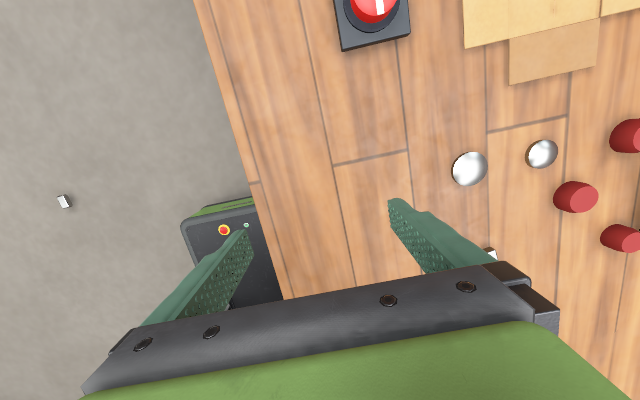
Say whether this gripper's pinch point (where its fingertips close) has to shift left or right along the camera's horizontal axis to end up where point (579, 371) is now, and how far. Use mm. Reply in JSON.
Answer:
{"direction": "right", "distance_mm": 44}

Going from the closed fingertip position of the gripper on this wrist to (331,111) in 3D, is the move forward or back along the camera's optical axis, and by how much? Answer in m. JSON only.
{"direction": "forward", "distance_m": 0.167}

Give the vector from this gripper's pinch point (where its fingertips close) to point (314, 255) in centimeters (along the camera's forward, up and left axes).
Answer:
(23.3, -7.6, 0.9)

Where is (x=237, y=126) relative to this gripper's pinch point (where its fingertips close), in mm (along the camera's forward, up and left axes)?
(173, 134, 124)

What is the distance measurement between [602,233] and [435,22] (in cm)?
45.2

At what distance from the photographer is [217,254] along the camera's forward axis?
0.145 meters

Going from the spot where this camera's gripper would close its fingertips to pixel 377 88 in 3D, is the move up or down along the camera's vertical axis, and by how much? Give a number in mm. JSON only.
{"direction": "up", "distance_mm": 185}

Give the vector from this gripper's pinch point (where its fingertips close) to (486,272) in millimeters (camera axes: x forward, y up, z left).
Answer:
(-118, 2, -48)

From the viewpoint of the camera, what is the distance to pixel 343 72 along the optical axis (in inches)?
13.28

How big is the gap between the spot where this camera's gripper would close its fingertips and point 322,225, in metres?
0.218

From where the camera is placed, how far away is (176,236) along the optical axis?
1299mm

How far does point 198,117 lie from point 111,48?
1.491ft

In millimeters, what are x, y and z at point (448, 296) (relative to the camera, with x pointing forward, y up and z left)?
(61, -25, -33)

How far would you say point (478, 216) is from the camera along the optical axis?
0.397 m

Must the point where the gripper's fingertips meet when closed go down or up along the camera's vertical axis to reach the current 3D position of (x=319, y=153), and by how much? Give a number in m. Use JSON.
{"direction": "up", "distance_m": 0.095}

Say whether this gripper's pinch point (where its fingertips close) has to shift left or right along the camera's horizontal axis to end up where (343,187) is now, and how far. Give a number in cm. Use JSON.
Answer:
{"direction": "right", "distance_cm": 3.9}

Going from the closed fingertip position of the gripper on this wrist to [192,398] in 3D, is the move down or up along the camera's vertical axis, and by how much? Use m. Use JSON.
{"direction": "down", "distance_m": 0.019}

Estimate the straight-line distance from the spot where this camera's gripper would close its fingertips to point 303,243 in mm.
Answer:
234

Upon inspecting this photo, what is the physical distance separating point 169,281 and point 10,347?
1.212 metres

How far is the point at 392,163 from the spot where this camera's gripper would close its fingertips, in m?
0.235
